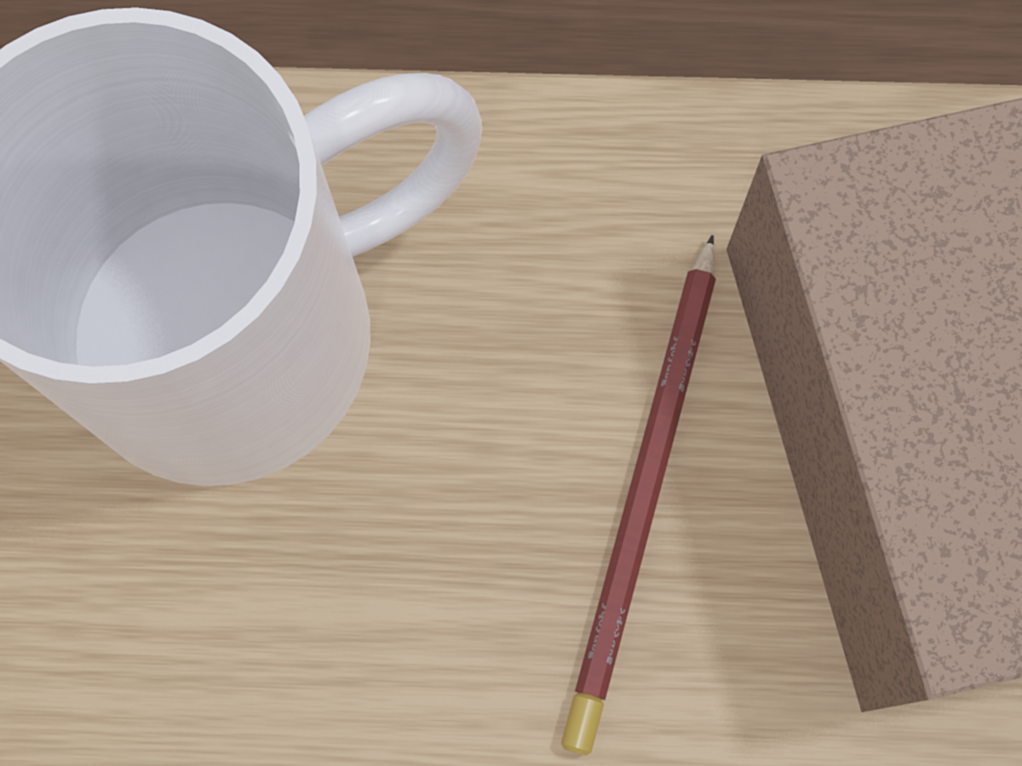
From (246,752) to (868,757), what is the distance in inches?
5.53

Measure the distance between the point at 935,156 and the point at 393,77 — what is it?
0.114 m

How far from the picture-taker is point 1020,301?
0.928 feet

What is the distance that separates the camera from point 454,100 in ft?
0.929

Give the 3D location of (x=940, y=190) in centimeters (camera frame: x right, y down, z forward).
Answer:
(8.9, -4.0, 29.0)

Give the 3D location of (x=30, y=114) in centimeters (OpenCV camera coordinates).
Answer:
(-9.6, -5.4, 27.9)

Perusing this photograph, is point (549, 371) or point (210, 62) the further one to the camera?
point (549, 371)

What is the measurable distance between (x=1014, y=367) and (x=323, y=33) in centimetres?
116.0

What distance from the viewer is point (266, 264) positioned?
343 millimetres

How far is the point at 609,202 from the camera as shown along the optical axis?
0.351 metres

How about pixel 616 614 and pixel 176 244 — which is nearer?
pixel 616 614

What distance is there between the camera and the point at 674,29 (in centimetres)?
134.9

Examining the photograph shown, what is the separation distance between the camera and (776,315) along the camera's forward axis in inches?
12.26

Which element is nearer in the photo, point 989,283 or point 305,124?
point 305,124

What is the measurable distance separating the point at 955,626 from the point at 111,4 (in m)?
1.268

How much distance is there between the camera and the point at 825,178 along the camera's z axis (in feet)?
0.954

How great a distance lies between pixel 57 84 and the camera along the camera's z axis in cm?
27.7
